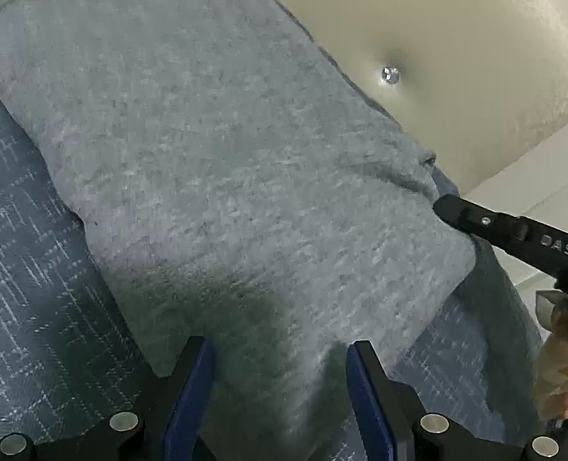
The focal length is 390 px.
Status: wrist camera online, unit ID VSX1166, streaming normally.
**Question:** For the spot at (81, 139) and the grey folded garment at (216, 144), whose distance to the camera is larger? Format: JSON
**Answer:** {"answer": "grey folded garment at (216, 144)"}

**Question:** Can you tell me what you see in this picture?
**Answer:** A piece of soft grey fabric lies on a dark blue textured surface beside cream padded upholstery with a shiny button, with dark gripper fingers at the bottom and a dark mechanical part at the right.

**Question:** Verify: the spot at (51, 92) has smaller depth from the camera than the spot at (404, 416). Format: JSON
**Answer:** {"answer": false}

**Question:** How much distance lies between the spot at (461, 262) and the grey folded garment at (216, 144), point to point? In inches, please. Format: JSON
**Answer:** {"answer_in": 5.9}

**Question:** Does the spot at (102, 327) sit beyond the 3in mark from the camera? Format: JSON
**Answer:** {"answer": true}

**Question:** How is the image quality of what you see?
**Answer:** Somewhat soft and grainy

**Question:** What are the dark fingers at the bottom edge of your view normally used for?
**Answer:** Gripping and picking things up

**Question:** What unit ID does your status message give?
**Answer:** VSX1166

